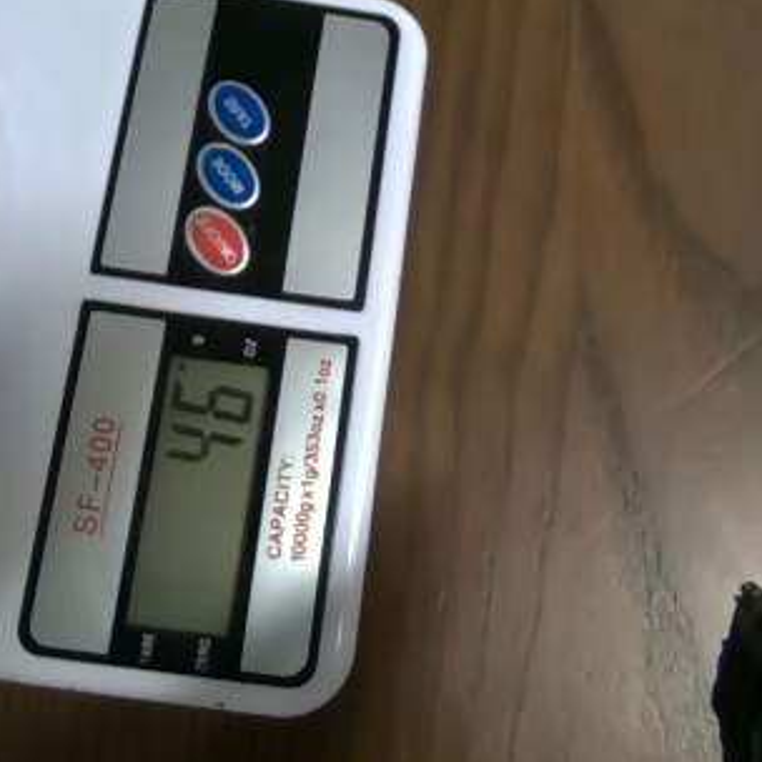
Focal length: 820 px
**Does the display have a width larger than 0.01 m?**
Yes

